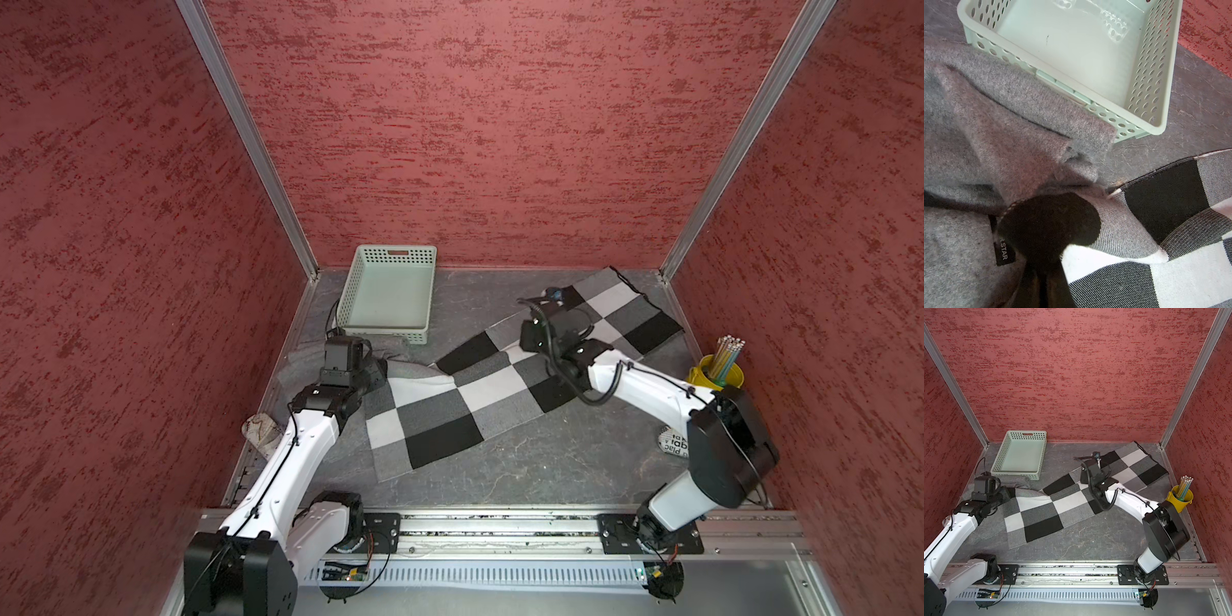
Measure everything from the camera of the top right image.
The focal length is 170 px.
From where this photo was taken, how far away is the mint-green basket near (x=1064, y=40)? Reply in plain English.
Roughly 29.8 centimeters.

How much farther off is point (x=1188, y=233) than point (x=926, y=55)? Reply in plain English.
That's about 16.8 centimeters.

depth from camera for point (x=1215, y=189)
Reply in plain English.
About 38.3 centimeters.

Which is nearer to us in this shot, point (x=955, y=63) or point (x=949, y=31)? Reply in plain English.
Point (x=955, y=63) is nearer the lens.

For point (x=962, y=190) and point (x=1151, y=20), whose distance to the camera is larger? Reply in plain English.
Point (x=1151, y=20) lies farther out.

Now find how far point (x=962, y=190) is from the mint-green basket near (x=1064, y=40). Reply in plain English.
27.7 centimeters or so.

